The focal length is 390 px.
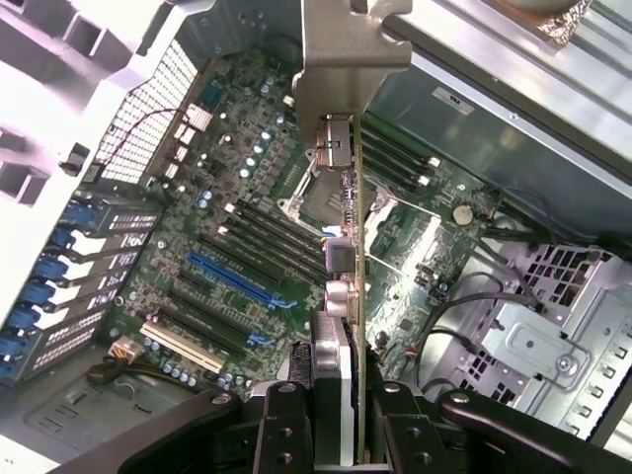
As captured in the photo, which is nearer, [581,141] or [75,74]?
[581,141]

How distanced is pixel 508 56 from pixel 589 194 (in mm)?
203

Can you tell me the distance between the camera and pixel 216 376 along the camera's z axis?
15.14 inches

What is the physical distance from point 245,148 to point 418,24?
21.9 centimetres

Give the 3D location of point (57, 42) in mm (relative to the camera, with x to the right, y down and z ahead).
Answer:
(-253, -195, 378)

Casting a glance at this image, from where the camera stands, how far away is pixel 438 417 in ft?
0.335

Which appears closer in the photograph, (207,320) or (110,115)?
(110,115)

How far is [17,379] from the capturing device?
275mm

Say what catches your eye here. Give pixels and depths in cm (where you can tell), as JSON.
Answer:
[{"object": "motherboard", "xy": [211, 197], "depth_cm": 37.6}, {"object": "gpu", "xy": [340, 285]}]

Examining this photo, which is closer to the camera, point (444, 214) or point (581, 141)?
point (581, 141)

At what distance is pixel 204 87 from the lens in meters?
0.359

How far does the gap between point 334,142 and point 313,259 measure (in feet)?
0.865

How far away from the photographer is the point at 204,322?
0.383 meters

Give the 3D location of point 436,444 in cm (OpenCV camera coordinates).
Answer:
(2.5, 4.2, 7.9)

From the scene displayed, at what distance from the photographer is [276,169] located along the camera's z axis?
37.5cm

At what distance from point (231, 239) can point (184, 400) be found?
0.160 meters

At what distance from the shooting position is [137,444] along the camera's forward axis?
3.24 inches

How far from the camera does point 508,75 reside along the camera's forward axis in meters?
0.400
